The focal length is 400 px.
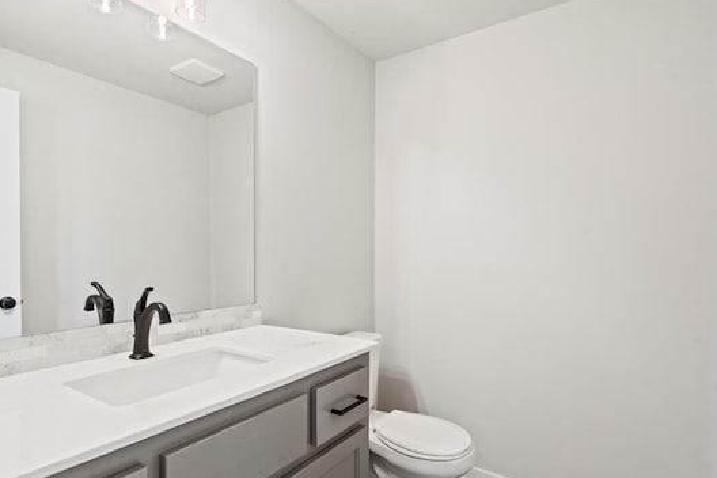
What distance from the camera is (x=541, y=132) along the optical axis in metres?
1.96

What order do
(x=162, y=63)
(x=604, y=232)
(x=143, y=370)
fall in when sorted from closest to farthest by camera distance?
1. (x=143, y=370)
2. (x=162, y=63)
3. (x=604, y=232)

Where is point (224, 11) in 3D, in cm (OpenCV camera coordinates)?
(-53, -90, 161)

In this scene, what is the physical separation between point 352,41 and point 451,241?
1237 millimetres

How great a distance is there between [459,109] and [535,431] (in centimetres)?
168

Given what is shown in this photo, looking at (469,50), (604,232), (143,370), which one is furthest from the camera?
(469,50)

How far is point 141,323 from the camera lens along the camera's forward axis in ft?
3.95

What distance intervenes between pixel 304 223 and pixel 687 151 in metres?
1.65

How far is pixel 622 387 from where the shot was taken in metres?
1.76

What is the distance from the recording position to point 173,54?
4.80 feet

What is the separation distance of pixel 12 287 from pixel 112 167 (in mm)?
437

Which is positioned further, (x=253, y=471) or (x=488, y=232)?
(x=488, y=232)

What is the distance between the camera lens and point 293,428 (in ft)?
3.37

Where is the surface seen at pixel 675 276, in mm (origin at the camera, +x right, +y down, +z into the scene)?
(1302, 155, 1663)

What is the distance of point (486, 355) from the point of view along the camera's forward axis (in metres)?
2.09

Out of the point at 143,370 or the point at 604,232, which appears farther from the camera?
the point at 604,232

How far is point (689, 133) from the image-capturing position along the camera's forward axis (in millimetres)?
1649

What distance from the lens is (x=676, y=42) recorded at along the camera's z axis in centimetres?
168

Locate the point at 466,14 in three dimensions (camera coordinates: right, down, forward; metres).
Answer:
(0.53, -1.10, 2.01)

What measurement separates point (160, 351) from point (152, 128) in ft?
2.49

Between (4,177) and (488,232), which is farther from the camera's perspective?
(488,232)

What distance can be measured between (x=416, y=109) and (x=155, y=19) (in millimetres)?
1402

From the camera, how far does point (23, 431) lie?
2.29ft
